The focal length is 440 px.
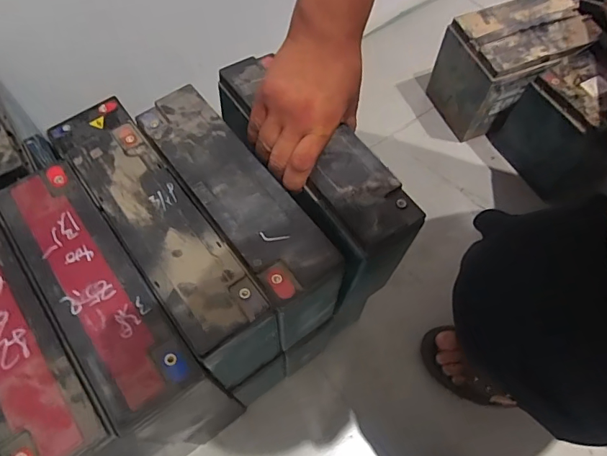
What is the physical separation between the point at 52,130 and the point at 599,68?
0.885 m

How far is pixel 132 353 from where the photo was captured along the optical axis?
0.338m

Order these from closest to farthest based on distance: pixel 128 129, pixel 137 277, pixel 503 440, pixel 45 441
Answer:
pixel 45 441
pixel 137 277
pixel 128 129
pixel 503 440

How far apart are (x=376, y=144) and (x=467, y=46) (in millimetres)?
229

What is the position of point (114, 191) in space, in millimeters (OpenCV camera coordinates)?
(-181, -35, 416)

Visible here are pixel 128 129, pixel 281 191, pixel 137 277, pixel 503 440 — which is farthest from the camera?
pixel 503 440

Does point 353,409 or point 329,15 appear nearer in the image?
point 329,15

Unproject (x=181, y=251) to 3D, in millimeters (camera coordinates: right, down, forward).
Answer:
(-109, 20, 386)

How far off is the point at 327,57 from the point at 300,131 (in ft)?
0.217

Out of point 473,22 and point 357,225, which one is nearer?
point 357,225

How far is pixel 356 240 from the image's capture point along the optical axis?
1.287 feet

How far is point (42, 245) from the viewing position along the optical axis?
38.4 centimetres

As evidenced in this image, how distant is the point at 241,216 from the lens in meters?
0.399

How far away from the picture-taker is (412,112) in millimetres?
935

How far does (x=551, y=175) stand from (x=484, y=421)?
42.9 centimetres

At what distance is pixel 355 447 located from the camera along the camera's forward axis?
0.637 meters

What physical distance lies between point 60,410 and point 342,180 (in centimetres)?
30.2

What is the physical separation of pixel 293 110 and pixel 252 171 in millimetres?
71

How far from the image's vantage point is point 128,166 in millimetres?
431

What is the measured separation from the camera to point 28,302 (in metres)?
0.360

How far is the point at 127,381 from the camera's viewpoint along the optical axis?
1.069ft

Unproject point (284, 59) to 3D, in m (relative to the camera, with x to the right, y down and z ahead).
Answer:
(-0.018, -0.153, 0.405)

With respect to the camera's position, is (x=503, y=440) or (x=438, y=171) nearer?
(x=503, y=440)
